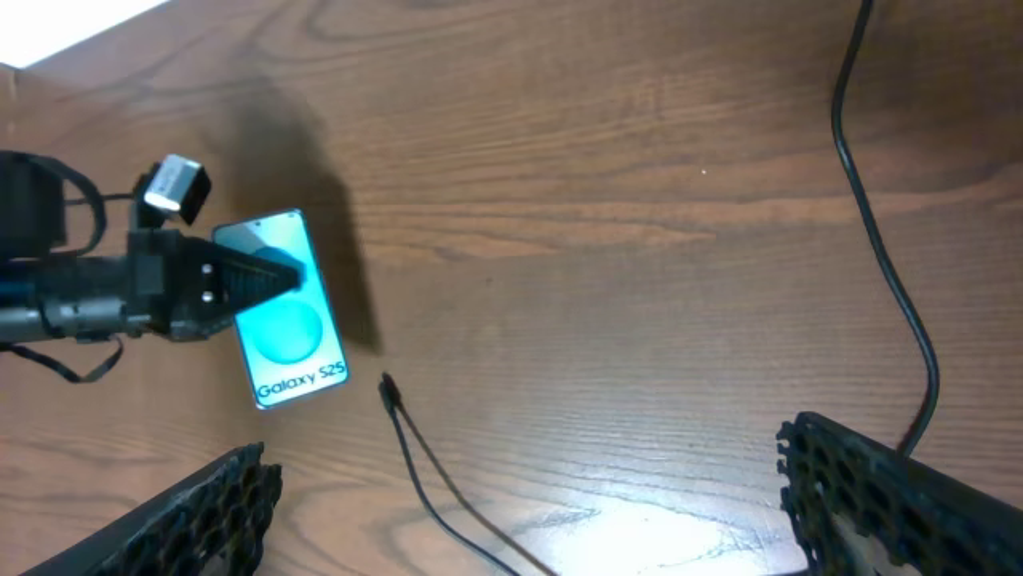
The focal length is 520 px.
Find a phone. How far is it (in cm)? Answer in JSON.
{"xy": [290, 336], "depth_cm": 39.1}
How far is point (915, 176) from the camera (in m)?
0.286
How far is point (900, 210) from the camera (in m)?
0.287
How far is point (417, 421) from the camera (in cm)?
41.5
